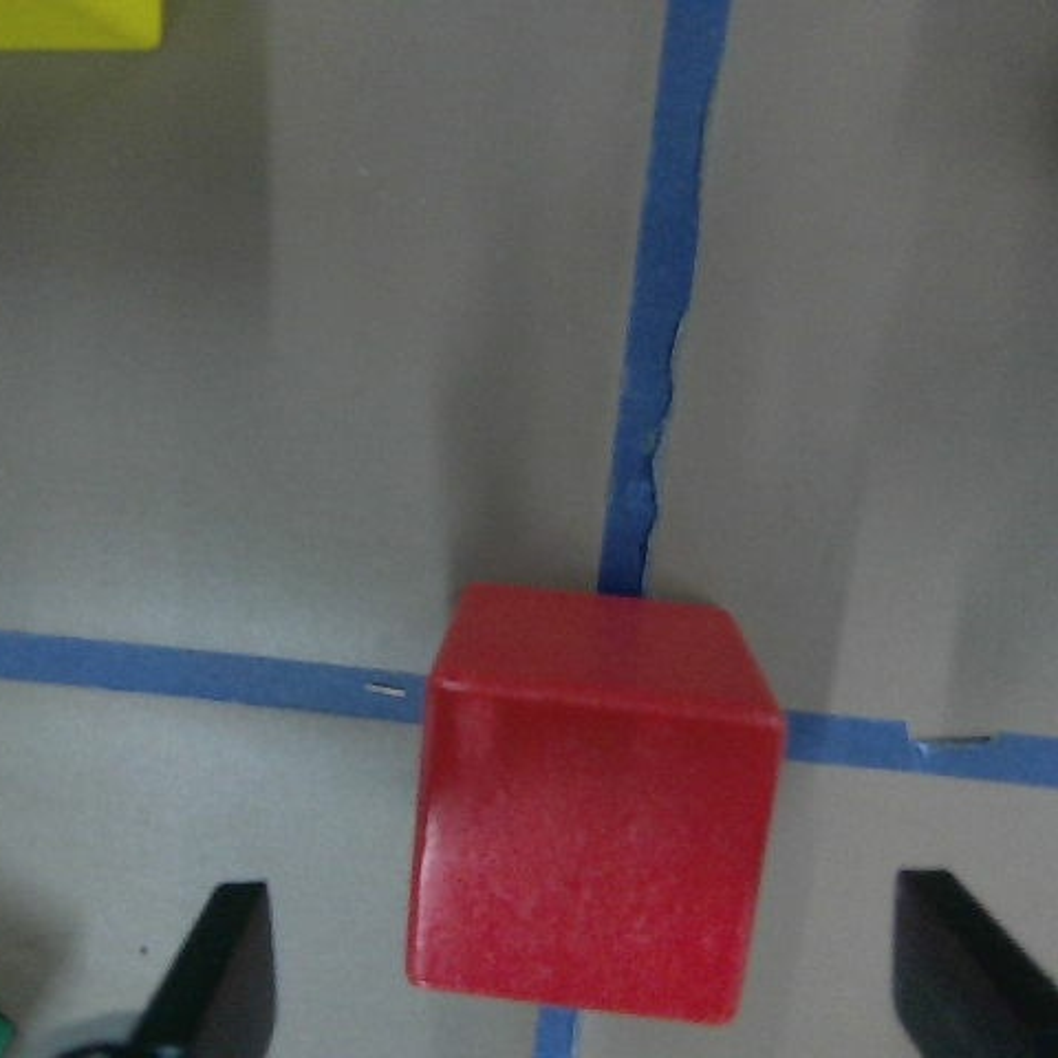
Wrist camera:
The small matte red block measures 4.8 cm across.
